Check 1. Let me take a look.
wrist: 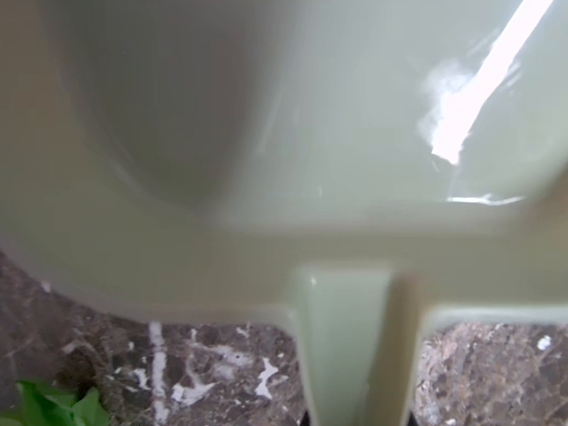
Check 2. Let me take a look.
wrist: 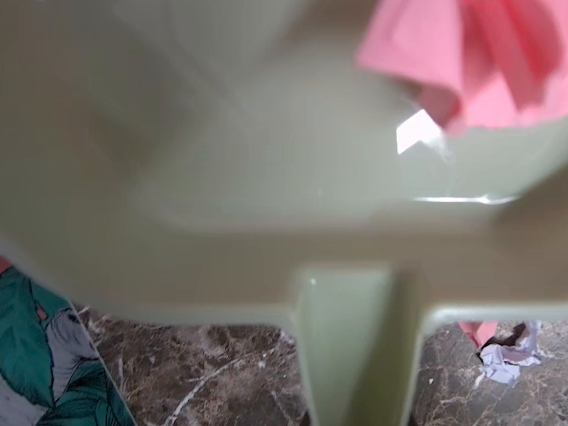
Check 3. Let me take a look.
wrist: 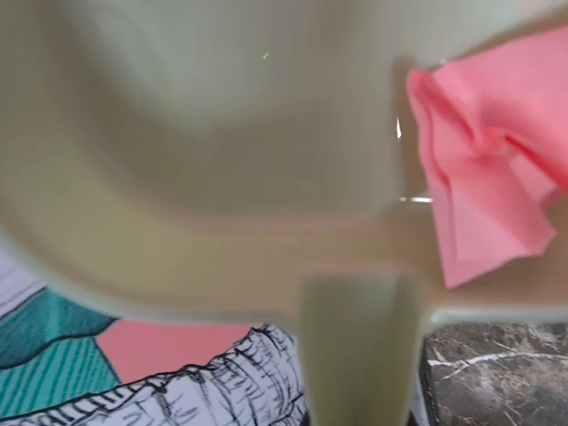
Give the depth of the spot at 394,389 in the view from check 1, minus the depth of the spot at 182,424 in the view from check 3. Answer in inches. -10.4 inches
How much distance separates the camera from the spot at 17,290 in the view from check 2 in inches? approximately 21.4 inches
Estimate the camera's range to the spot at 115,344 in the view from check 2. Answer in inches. approximately 19.3 inches
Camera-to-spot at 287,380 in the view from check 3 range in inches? approximately 15.4 inches
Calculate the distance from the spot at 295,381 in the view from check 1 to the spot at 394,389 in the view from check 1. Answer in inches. approximately 3.7 inches
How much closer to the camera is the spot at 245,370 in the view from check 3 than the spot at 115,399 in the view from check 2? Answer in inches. 7.4 inches
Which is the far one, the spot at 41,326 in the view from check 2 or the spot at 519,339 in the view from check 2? the spot at 41,326 in the view from check 2
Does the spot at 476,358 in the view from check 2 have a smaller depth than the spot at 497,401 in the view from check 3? yep
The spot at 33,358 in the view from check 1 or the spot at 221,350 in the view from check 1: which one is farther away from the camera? the spot at 33,358 in the view from check 1
